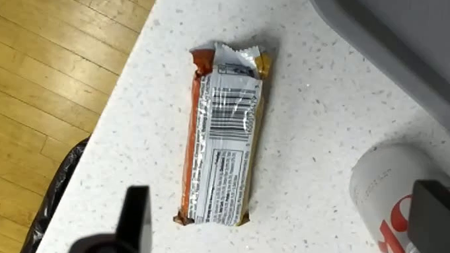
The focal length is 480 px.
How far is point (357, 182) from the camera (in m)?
0.305
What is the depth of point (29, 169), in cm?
130.6
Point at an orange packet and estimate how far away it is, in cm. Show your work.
Location: (223, 140)
Edges: (215, 222), (232, 45)
Size in pixels = √((232 - 215)² + (222 - 45)²) = 178 px
Actual size ≈ 11.1 cm
Depth = focal length · actual size / size in pixels = 480 · 11.1 / 178 = 29.9 cm
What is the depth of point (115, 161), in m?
0.320
